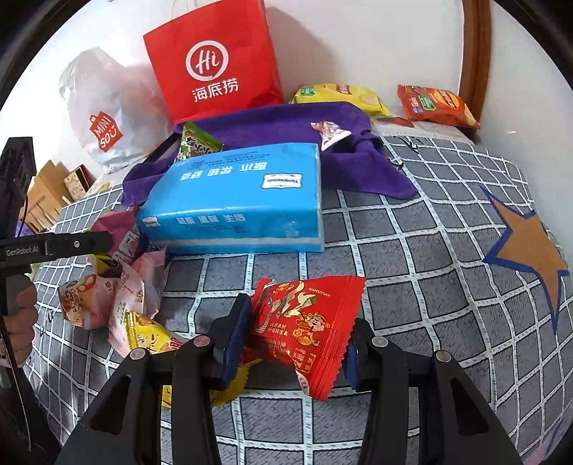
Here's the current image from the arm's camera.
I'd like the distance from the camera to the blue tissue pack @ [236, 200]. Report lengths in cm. Around 14.2 cm.
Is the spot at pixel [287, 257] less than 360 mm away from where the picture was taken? Yes.
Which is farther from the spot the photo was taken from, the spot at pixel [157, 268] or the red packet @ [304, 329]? The spot at pixel [157, 268] is farther.
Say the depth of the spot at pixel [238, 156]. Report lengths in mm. Close to 174 mm.
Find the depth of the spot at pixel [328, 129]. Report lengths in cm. The camera is 25.8 cm from the spot at pixel [328, 129].
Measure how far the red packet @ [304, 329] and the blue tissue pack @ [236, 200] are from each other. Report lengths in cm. The distance is about 9.5 cm.
